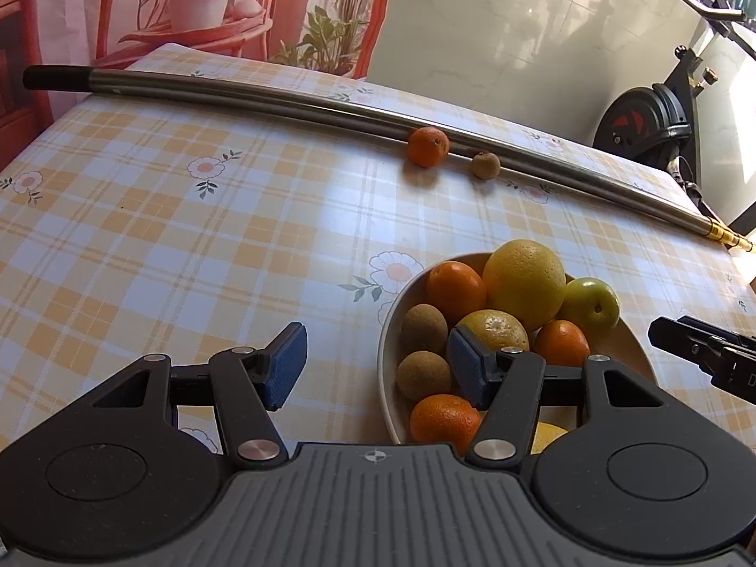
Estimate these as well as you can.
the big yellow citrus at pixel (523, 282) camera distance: 224 mm
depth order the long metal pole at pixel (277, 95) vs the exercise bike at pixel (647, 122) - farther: the exercise bike
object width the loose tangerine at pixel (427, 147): 40 mm
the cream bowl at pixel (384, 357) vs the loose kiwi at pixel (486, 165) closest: the cream bowl
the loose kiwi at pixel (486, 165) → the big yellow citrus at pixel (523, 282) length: 184 mm
